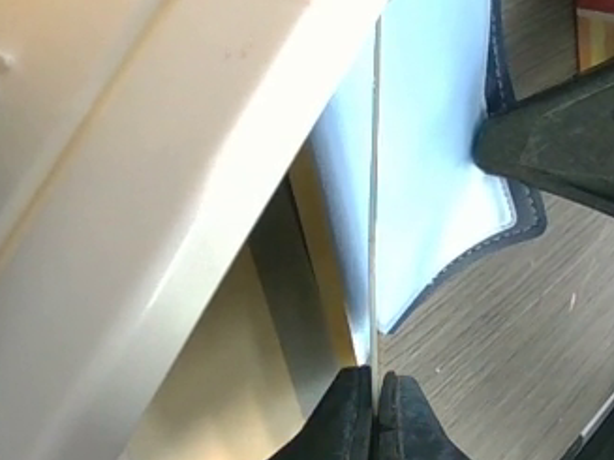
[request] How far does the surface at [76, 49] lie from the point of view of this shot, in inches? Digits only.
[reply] 3.0
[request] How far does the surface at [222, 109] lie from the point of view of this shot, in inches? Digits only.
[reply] 2.5
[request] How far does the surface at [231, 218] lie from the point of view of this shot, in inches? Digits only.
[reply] 2.5
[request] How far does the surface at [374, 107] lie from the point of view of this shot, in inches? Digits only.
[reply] 6.7
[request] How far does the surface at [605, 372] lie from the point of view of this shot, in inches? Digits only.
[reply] 15.0
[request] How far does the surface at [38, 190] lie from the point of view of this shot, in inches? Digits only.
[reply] 2.7
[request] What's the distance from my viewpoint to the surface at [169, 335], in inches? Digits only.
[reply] 2.4
